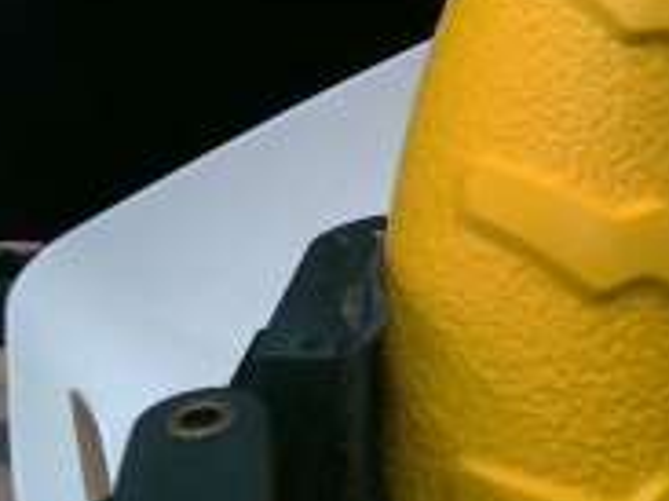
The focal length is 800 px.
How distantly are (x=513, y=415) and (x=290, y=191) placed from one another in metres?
0.34

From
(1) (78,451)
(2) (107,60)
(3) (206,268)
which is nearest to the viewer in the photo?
(1) (78,451)

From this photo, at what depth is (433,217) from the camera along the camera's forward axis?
0.08 metres

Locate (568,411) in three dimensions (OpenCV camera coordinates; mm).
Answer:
(22, 15, 72)

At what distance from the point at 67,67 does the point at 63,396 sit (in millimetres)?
1058

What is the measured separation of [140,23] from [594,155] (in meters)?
1.33

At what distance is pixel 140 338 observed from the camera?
405mm

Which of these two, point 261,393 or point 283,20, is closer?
point 261,393

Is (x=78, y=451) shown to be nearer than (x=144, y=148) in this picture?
Yes

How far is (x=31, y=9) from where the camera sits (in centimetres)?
125.5

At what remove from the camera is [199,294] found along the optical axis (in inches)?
16.22

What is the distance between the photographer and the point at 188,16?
4.383ft

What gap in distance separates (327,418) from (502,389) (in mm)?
17

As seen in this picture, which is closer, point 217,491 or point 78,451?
point 217,491

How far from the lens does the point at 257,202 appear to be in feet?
1.34

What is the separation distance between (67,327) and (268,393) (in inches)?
12.97

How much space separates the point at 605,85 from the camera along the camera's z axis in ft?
0.24

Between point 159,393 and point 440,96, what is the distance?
1.136ft

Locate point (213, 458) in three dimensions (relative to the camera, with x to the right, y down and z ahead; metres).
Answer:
(-0.009, 0.017, 0.067)

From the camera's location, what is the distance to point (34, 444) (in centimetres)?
29.1

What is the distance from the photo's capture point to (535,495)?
71mm

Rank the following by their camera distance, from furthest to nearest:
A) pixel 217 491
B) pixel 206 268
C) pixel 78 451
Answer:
pixel 206 268, pixel 78 451, pixel 217 491

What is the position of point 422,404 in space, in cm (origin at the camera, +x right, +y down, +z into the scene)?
(0.9, 1.5, 7.9)
